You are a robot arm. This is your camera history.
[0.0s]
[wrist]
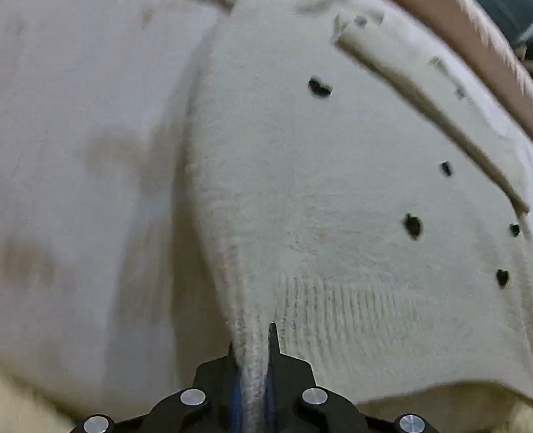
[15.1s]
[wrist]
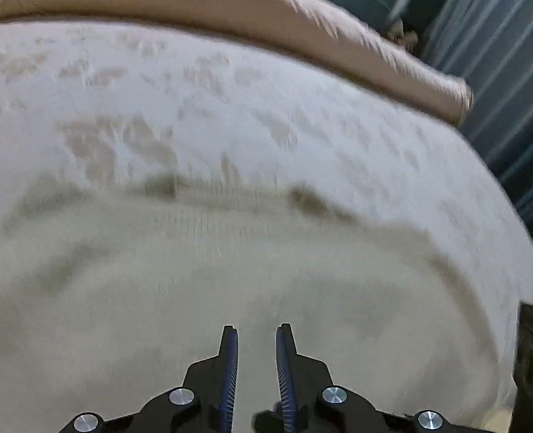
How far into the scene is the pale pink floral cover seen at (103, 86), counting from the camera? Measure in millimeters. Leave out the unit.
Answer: 376
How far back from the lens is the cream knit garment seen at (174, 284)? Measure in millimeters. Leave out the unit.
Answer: 215
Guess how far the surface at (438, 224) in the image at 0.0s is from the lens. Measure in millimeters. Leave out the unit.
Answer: 238
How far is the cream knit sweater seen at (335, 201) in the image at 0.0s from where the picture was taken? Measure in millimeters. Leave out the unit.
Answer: 190
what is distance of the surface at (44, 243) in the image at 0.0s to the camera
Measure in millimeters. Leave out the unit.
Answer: 124
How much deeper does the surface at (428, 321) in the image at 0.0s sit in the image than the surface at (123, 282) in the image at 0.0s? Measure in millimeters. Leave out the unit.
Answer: 48
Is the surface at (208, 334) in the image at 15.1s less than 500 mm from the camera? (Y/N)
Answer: Y
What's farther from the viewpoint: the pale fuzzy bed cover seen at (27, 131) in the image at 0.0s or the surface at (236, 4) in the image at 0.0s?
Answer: surface at (236, 4) in the image at 0.0s
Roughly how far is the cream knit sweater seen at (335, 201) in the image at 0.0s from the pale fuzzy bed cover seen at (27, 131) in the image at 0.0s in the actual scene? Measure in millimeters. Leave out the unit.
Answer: 192
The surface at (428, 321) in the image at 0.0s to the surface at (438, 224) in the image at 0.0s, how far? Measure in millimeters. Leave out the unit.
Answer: 92
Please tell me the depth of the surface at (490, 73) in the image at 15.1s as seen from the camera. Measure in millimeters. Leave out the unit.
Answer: 1321
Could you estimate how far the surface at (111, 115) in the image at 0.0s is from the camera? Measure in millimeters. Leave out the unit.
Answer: 167
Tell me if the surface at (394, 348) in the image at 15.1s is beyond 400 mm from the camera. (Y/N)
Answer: N
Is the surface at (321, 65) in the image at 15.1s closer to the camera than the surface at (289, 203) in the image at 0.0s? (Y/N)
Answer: N
